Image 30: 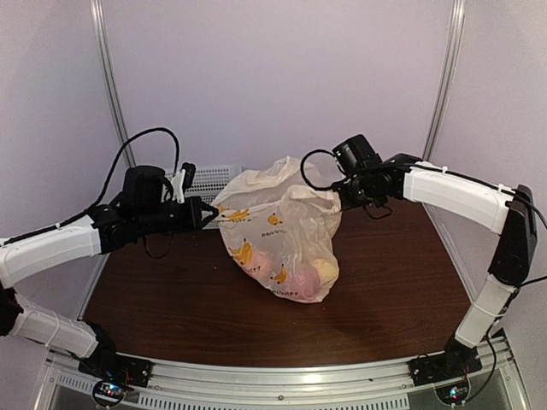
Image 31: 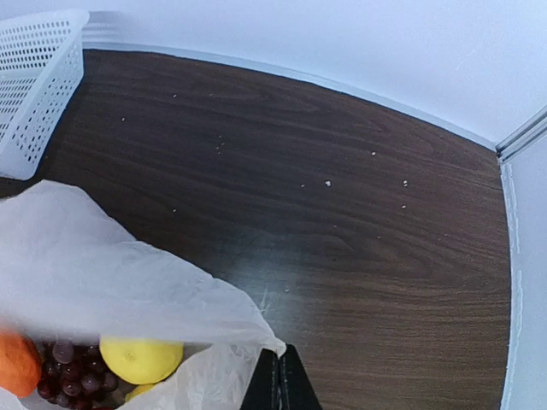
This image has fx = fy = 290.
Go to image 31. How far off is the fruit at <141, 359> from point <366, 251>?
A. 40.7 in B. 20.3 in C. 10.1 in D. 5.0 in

C

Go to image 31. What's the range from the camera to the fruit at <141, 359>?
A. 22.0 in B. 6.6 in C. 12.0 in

B

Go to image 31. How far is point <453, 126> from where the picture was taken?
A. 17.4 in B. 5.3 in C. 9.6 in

A

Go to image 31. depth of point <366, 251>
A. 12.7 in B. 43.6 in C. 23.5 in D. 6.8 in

A

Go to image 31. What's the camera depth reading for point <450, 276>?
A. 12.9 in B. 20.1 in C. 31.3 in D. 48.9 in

A

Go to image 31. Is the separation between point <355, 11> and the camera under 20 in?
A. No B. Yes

B

